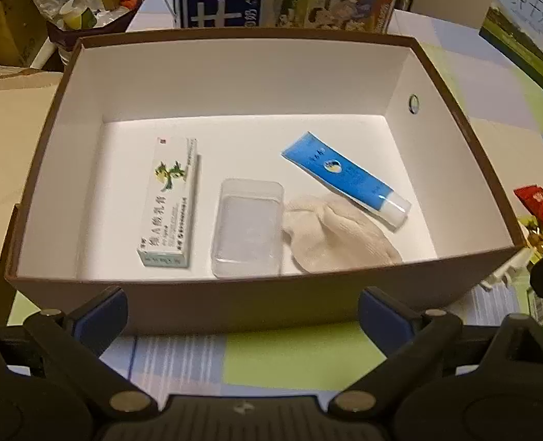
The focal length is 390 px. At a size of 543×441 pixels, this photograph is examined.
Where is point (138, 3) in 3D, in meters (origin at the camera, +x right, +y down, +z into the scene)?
(-0.393, -0.653, 0.978)

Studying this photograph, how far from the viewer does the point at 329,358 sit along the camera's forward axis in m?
0.294

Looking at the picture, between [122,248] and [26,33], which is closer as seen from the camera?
[122,248]

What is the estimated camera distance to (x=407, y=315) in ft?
0.342

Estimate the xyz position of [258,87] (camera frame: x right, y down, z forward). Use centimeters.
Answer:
(-1.3, -13.9, 38.9)

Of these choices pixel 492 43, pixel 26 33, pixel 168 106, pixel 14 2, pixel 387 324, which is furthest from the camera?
pixel 26 33

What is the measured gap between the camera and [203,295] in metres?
0.213

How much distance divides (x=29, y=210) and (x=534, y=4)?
77.1 centimetres

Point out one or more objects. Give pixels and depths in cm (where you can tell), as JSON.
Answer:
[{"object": "clear plastic case", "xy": [247, 226]}, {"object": "white medicine carton", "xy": [170, 203], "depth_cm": 32.3}, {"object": "beige cloth", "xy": [334, 240], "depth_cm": 30.0}, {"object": "blue tube", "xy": [343, 175], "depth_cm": 38.0}, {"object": "red snack packet", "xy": [536, 200], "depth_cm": 38.1}, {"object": "brown box", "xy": [46, 159], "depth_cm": 24.1}]

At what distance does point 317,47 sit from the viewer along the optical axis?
351 millimetres

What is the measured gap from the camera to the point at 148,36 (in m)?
0.314

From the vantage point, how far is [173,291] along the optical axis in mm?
204

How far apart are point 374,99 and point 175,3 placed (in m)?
0.251

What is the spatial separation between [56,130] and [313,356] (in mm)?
270

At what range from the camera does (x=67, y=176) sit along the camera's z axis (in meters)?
0.287

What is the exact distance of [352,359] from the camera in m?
0.294

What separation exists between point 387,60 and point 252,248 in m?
0.241

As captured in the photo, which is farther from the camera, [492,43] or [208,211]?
[492,43]
